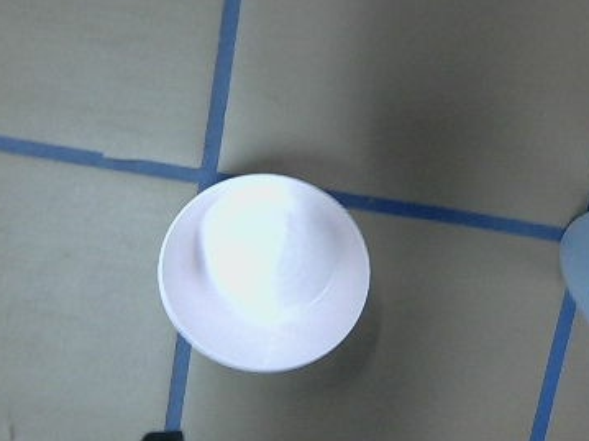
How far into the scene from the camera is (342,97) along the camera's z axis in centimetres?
45.5

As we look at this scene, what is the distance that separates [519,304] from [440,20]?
0.19 meters

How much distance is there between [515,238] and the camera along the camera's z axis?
47.3 cm

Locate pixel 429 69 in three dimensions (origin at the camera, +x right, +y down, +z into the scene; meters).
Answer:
(0.081, -0.091, 0.448)

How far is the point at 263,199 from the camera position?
0.47 m

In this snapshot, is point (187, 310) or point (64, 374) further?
point (64, 374)

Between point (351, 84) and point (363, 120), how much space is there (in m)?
0.02

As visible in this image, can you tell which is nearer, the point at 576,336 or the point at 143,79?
the point at 143,79

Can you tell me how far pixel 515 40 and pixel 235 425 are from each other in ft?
1.00

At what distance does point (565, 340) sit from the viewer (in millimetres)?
489

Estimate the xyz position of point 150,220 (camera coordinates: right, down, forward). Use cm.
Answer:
(-8.9, 0.0, 47.9)

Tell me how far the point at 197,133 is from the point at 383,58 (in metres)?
0.12

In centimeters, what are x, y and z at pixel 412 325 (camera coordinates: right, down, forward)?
(7.6, 6.7, 49.0)

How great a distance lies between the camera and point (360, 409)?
50.7 cm

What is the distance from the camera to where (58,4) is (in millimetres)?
448

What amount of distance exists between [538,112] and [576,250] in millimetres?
87

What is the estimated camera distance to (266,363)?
45.9 cm

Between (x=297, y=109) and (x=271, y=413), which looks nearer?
(x=297, y=109)

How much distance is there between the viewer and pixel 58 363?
50.7 centimetres

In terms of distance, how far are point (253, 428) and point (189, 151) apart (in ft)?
0.62

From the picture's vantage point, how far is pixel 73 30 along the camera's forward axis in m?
0.45
